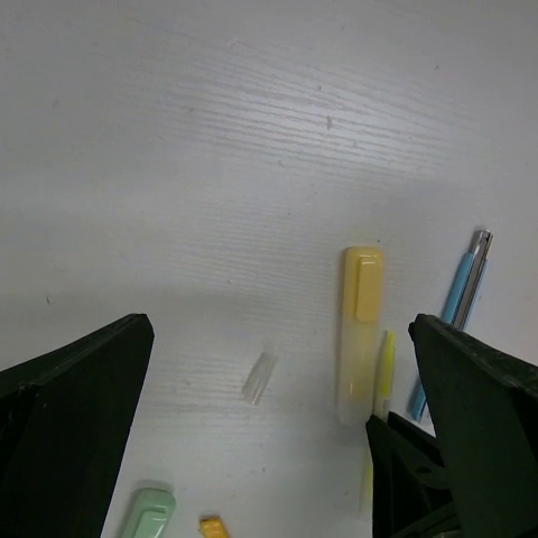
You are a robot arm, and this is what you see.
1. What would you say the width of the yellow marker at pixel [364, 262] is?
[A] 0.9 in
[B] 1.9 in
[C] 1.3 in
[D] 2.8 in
[A]
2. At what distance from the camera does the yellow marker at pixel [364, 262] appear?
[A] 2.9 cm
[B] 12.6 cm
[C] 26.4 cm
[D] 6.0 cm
[C]
